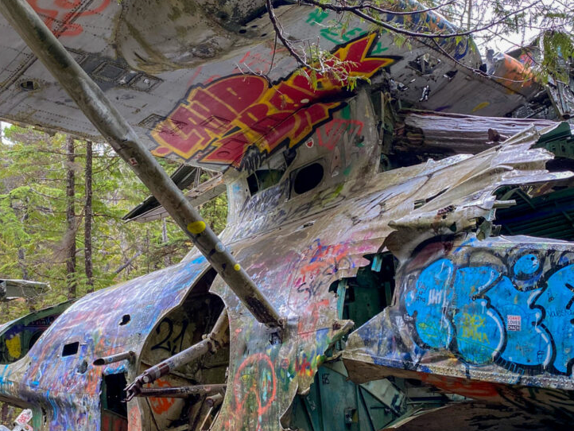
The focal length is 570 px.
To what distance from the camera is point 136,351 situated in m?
6.67

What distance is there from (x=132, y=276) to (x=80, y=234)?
3713mm

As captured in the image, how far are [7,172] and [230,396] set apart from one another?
48.3ft

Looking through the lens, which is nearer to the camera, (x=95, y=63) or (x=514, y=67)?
(x=95, y=63)

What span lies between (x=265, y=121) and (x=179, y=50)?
5.89ft

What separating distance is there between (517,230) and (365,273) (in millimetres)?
1821

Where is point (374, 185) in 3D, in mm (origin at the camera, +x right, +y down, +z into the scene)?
(913, -301, 6230)

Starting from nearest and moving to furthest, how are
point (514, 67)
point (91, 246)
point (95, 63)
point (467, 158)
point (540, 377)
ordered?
point (540, 377) < point (467, 158) < point (95, 63) < point (514, 67) < point (91, 246)

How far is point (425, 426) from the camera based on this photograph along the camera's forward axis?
4514mm

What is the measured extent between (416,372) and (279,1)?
3663mm

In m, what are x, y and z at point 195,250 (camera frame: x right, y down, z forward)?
(-1.36, 0.53, 8.31)

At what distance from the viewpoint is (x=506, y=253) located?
13.1 feet

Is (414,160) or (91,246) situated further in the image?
(91,246)

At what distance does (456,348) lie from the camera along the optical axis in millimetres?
3896

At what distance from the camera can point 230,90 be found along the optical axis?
285 inches

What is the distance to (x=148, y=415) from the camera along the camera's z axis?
644cm

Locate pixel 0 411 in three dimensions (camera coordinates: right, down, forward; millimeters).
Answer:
(-11479, 7839, 20951)

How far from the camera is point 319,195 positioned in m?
6.92

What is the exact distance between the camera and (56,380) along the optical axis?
7.74m

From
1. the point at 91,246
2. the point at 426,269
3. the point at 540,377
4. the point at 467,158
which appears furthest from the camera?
the point at 91,246

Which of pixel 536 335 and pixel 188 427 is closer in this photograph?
pixel 536 335

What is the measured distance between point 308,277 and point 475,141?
270cm

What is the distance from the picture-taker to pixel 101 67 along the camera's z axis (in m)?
6.66
